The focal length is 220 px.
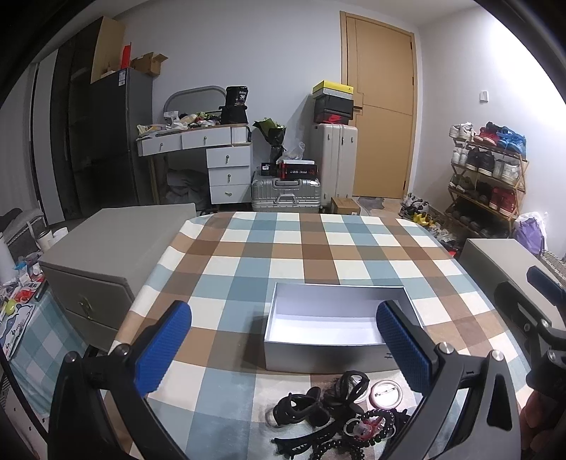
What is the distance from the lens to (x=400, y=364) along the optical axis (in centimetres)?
7.3

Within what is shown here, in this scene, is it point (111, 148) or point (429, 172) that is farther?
point (429, 172)

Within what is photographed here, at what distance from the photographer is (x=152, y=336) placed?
71 mm

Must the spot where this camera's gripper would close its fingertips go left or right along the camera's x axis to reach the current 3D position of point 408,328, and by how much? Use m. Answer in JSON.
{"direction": "right", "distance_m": 0.054}

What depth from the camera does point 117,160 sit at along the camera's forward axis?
137.0 cm

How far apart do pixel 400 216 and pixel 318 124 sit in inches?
43.99

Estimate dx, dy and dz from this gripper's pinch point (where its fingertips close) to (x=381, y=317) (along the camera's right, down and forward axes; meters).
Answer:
(0.051, 0.005, -0.029)

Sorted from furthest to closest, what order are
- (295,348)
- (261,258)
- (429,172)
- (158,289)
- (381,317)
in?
1. (429,172)
2. (261,258)
3. (158,289)
4. (295,348)
5. (381,317)

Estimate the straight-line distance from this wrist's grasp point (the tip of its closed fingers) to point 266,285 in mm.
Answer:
245

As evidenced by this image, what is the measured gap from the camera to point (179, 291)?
34.5cm

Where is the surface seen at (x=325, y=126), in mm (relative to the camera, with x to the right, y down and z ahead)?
(314, -852, 1433)

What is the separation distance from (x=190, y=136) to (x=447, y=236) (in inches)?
81.52

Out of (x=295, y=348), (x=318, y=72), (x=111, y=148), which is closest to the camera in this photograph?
(x=295, y=348)

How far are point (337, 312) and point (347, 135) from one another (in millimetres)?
1537

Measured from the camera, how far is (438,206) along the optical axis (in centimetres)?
178.5

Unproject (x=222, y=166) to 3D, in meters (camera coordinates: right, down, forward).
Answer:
(-0.470, -0.577, 1.567)

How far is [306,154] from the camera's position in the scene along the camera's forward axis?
195.3 cm

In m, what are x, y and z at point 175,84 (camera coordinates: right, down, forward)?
(-1.047, -1.528, 1.504)

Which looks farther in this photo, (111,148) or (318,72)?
(318,72)

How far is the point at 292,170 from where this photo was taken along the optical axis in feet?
4.614

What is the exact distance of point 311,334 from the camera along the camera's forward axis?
278 mm

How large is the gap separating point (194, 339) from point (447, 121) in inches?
95.91

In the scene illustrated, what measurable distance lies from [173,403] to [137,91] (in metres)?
2.162

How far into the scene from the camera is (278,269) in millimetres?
412

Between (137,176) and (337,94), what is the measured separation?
70.75 inches

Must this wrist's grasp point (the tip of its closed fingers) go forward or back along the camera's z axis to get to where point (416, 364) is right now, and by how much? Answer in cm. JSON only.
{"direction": "back", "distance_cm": 6.9}

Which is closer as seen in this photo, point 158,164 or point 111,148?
point 111,148
